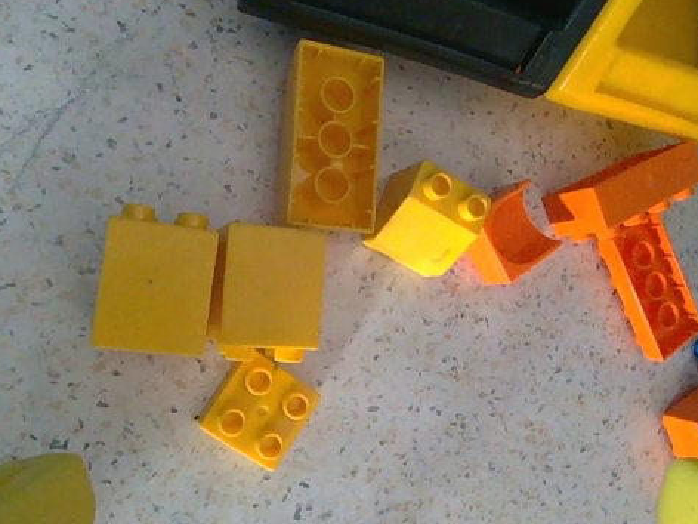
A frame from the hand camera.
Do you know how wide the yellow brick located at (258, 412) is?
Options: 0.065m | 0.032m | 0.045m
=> 0.032m
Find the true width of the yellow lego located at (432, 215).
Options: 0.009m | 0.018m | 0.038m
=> 0.038m
